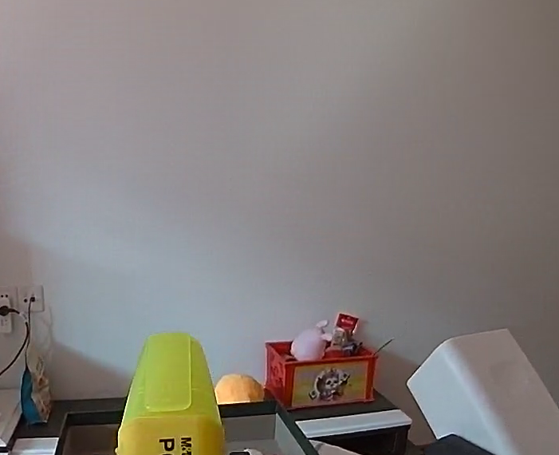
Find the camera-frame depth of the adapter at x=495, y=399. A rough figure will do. 12 cm.
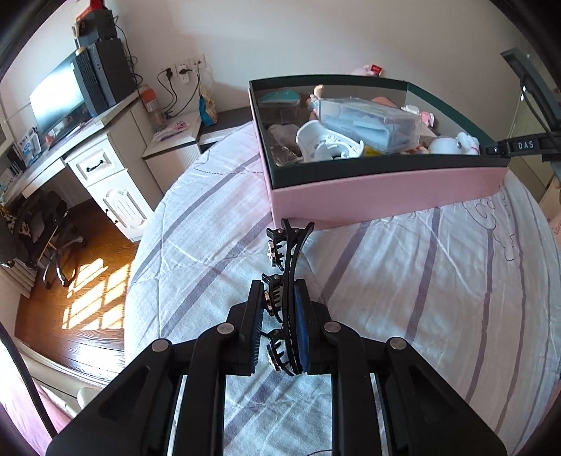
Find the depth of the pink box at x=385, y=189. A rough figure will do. 13 cm.
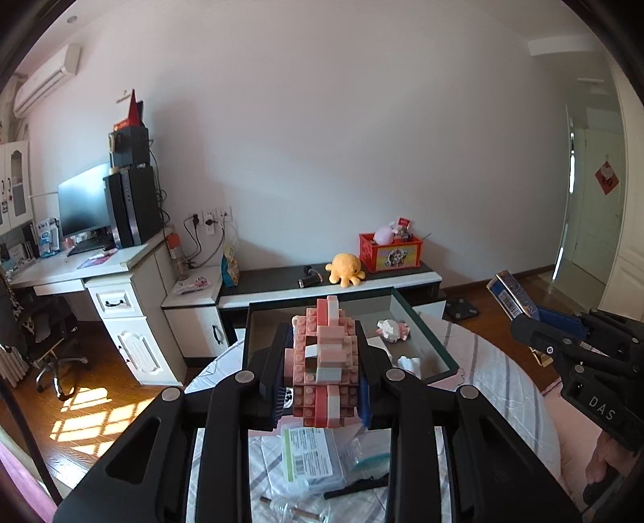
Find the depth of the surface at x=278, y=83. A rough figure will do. 107 cm.
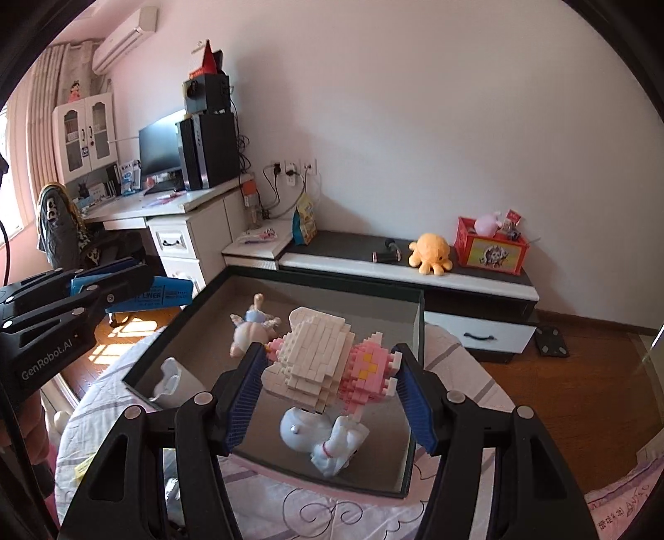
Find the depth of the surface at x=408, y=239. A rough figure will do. 124 cm.
